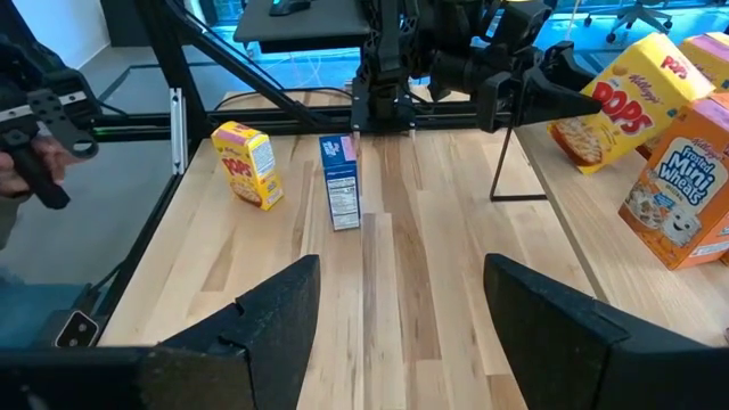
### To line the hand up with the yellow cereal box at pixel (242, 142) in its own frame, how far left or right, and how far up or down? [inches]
7.4 inches to the left / 1.6 inches down.

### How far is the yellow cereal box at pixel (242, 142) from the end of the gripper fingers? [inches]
About 17.6 inches.

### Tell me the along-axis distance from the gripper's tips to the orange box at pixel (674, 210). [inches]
About 7.1 inches.

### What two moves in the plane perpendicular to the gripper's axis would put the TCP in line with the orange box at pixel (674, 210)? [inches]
9.2 inches to the right / 2.0 inches down.

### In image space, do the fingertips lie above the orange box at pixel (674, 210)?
No.

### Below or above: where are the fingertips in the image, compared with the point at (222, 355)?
Above.

